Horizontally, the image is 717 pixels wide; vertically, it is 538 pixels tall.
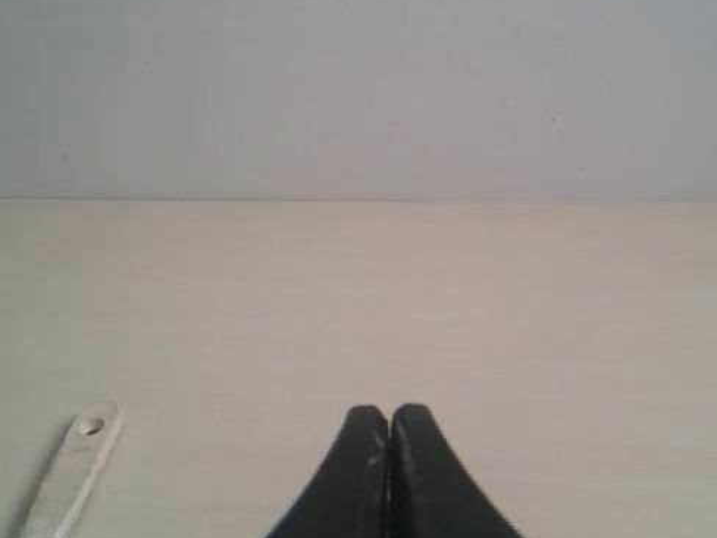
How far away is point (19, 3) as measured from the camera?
0.634 m

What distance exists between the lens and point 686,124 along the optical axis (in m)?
0.632

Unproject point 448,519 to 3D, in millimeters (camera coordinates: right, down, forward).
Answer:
(10, 28, 83)

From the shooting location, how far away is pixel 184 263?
0.601 metres

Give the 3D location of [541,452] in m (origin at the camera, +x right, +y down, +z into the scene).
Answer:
(0.101, 0.101, 0.398)

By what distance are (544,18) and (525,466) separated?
380 millimetres

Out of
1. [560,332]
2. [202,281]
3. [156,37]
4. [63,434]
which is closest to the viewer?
[63,434]

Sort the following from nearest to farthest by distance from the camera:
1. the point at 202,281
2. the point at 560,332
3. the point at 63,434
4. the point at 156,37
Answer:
the point at 63,434 < the point at 560,332 < the point at 202,281 < the point at 156,37

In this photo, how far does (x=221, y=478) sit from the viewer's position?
0.391 meters

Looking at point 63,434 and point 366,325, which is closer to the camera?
point 63,434

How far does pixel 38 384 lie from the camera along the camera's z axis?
468 millimetres

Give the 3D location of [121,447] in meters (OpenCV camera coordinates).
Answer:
(-0.132, 0.100, 0.415)

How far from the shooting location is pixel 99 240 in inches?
25.23

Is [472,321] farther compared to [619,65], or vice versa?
[619,65]

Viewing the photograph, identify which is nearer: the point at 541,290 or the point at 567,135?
the point at 541,290

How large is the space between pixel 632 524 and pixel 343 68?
43.8 cm

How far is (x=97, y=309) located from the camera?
1.781ft

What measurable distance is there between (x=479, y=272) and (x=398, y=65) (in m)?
0.198

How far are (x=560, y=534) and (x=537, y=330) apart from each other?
0.177m

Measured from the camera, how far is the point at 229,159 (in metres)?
0.696

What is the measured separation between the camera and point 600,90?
2.042ft

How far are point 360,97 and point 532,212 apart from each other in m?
0.191

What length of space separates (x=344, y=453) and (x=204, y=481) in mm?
313
